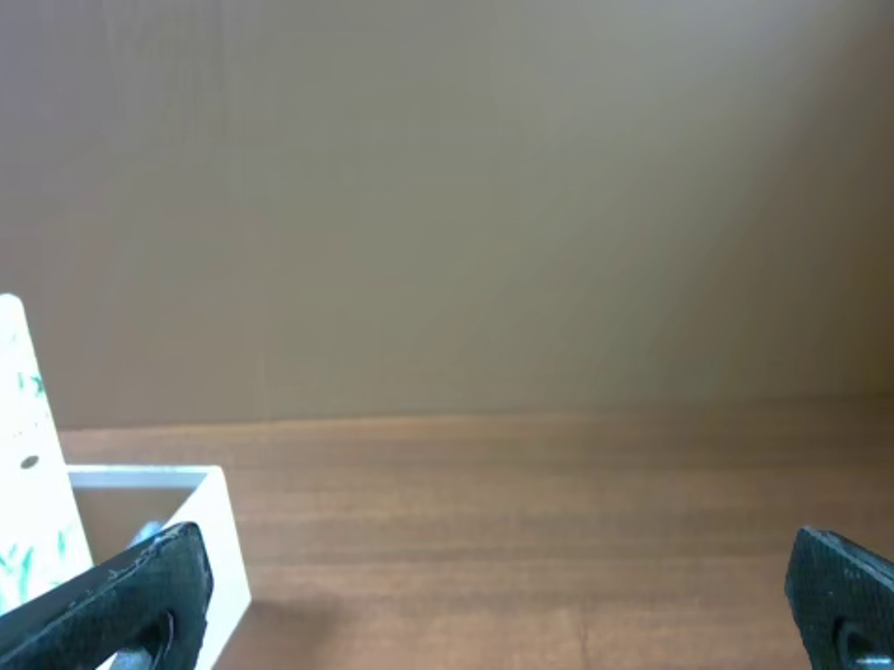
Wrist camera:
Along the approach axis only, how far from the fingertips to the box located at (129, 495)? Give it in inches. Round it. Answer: About 8in.
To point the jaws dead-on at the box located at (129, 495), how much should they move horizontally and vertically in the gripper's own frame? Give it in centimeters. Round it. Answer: You'd move 23cm to the left and 17cm down.
